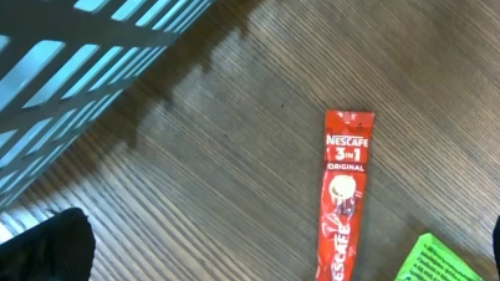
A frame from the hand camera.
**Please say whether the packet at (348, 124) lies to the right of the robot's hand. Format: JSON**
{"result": true}

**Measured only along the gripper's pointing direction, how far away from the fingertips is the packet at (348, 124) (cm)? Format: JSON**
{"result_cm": 17.4}

